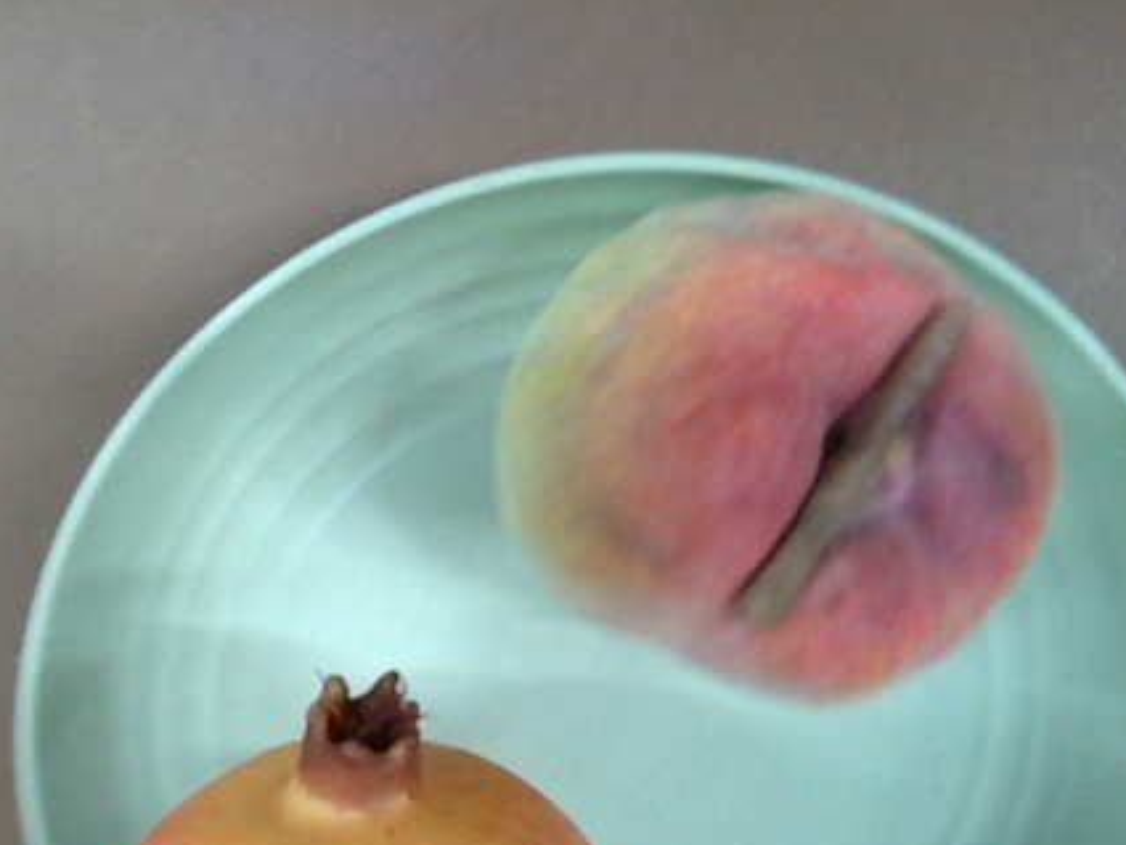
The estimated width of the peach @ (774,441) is 8.3 cm.
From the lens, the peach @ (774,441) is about 14.4 cm away.
